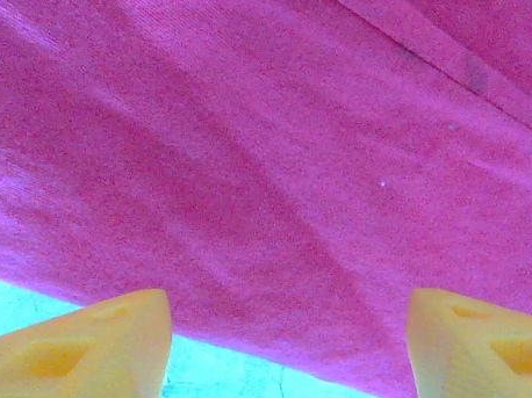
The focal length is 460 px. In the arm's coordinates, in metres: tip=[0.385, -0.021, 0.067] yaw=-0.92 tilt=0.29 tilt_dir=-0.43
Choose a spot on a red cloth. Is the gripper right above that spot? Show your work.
Red cloth: at (285, 93)
Where the gripper would land: (247, 211)
Gap right in the picture: about 0.012 m
Gap up in the picture: about 0.036 m
Picture right, in the arm's axes = (cos(yaw), sin(yaw)) = (cos(-0.92), sin(-0.92)) = (0.606, -0.796)
Picture up, in the arm's axes = (-sin(yaw), cos(yaw)) = (0.796, 0.606)
Move = gap right * picture right + gap up * picture up = 0.012 * (0.606, -0.796) + 0.036 * (0.796, 0.606) = (0.036, 0.012) m
Goal = tip + move = (0.385, -0.021) + (0.036, 0.012) = (0.421, -0.009) m
Length of the move = sqrt(0.036^2 + 0.012^2) = 0.038 m
Lined up (within 0.02 m)? 0.038 >= 0.02, so no
